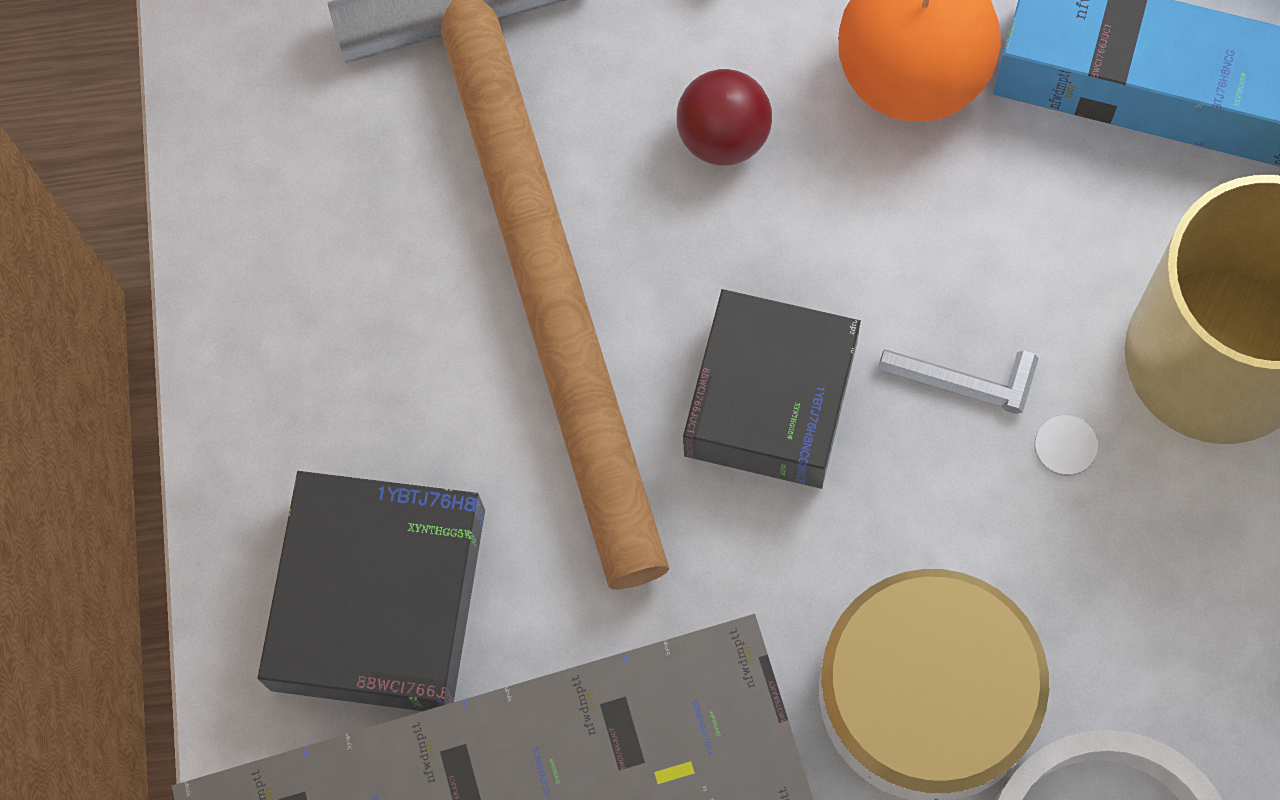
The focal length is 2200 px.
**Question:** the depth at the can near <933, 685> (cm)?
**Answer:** 82.0 cm

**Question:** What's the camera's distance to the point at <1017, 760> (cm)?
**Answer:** 81.4 cm

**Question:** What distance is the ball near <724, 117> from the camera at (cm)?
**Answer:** 89.1 cm

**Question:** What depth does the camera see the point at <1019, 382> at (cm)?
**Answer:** 88.3 cm

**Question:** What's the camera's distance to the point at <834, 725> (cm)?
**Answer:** 82.0 cm

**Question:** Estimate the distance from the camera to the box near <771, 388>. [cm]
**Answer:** 86.4 cm

